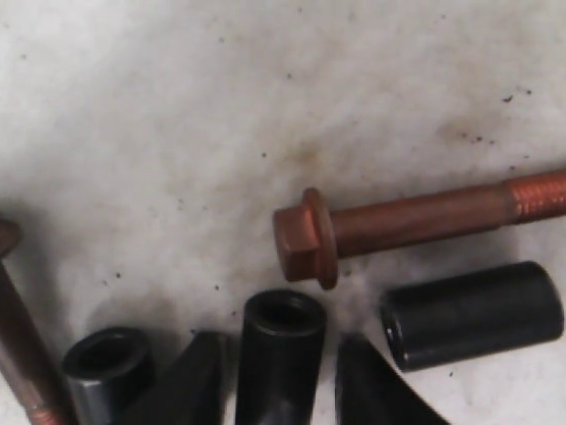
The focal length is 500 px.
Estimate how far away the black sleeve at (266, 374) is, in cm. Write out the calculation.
Real size ≈ 1.8 cm
Edge pixels: (238, 372), (317, 380)
Apparent size = √((317 - 238)² + (380 - 372)²) = 79 px
Distance from the camera = focal length · real size / apparent size = 500 · 1.8 / 79 = 11.4 cm
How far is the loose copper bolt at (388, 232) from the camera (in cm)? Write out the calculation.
Real size ≈ 5.8 cm
Edge pixels: (274, 243), (554, 218)
Apparent size = √((554 - 274)² + (243 - 218)²) = 281 px
Distance from the camera = focal length · real size / apparent size = 500 · 5.8 / 281 = 10.3 cm
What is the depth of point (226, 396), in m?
0.110
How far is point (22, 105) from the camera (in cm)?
9.3
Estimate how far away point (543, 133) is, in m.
0.103
